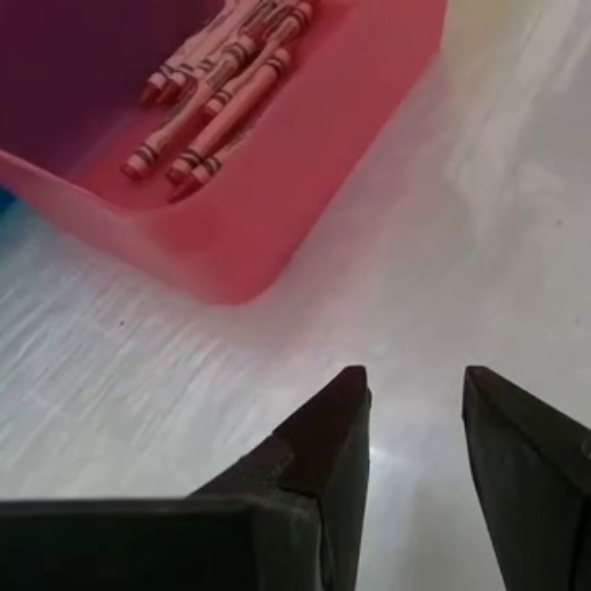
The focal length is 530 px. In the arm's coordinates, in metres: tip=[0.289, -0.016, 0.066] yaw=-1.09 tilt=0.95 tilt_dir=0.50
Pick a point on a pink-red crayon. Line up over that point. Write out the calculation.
Pink-red crayon: pixel (271, 73)
Where the gripper would land: (405, 478)
Gap right in the image ~ -0.055 m
Gap up in the image ~ 0.175 m
Image right, in the arm's axes = (cos(yaw), sin(yaw)) = (cos(-1.09), sin(-1.09)) = (0.462, -0.887)
Image up, in the arm's axes = (-sin(yaw), cos(yaw)) = (0.887, 0.462)
Move = gap right * image right + gap up * image up = -0.055 * (0.462, -0.887) + 0.175 * (0.887, 0.462) = (0.130, 0.130) m
Goal = tip + move = (0.289, -0.016) + (0.130, 0.130) = (0.419, 0.114) m
Distance to move = sqrt(0.130**2 + 0.130**2) = 0.184 m
Already lined up (within 0.02 m)? 0.184 >= 0.02, so no
